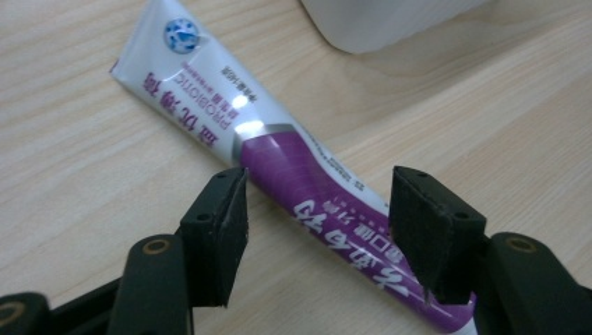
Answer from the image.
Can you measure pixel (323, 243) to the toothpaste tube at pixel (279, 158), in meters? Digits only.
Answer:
0.040
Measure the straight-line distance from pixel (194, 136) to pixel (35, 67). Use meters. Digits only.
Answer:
0.072
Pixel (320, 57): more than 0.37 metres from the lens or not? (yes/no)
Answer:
no
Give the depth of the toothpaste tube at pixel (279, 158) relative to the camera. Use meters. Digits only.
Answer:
0.115
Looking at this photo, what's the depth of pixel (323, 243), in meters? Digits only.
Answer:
0.124
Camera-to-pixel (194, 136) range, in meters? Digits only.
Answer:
0.121
